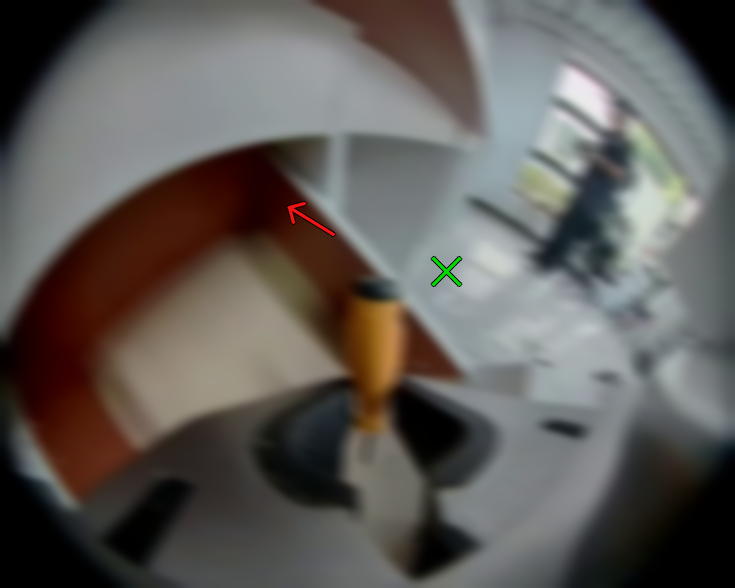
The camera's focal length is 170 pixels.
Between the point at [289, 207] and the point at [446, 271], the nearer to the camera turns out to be the point at [289, 207].
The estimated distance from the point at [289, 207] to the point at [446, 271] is 44 inches.
